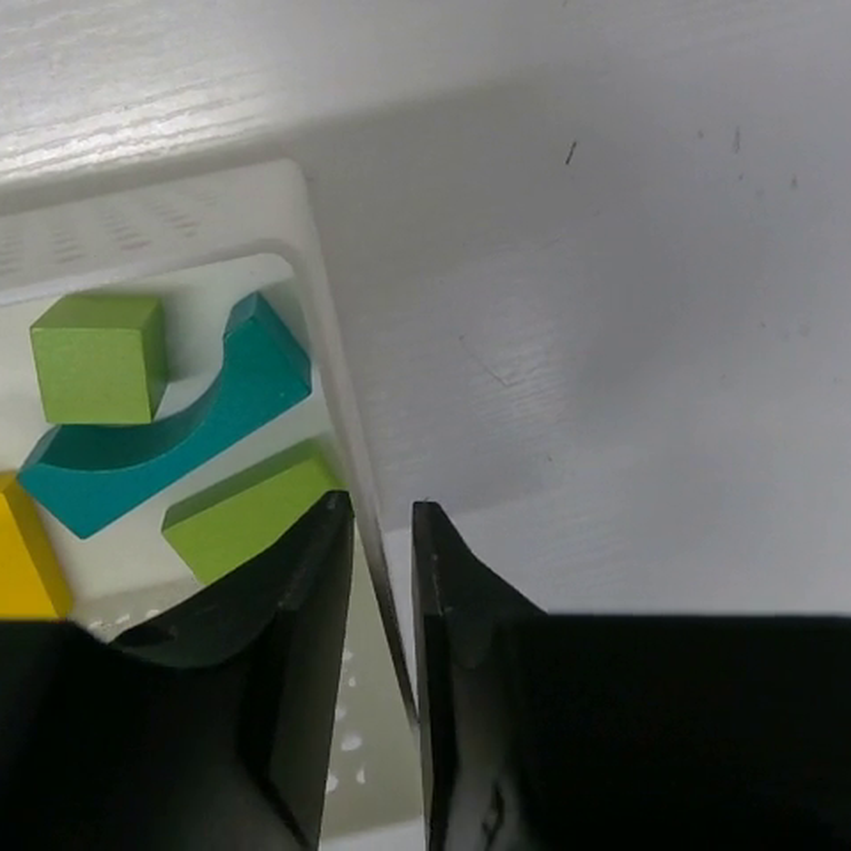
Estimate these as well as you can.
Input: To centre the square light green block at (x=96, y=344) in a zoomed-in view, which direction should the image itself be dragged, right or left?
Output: Right.
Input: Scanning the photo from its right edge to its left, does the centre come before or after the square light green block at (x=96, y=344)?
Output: Before.
